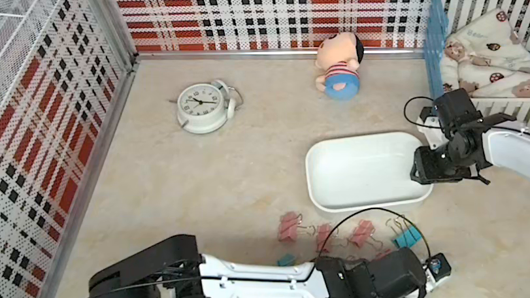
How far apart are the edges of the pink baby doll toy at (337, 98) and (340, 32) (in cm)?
16.5
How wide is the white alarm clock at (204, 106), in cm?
14.3
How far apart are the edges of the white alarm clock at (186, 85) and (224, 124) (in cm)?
12.6
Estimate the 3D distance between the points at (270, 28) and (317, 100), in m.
0.256
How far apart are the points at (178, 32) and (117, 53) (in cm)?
16.2
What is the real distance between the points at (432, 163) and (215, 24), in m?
0.676
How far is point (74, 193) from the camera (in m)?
1.039
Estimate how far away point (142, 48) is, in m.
1.282
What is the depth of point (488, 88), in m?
1.093
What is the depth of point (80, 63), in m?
1.074
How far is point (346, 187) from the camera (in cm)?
99.3
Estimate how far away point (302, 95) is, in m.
1.148
